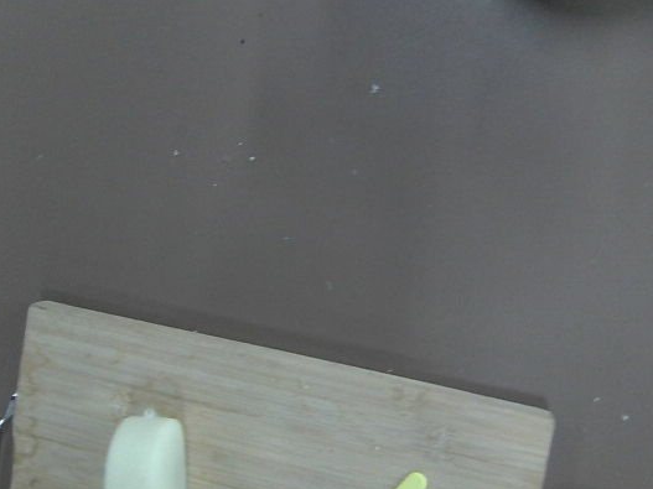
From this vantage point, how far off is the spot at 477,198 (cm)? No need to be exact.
35
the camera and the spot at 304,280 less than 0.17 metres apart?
No.
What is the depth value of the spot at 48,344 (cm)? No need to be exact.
37
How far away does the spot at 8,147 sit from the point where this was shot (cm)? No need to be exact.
39
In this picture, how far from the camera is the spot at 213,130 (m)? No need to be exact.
0.37
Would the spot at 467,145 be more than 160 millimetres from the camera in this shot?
Yes.
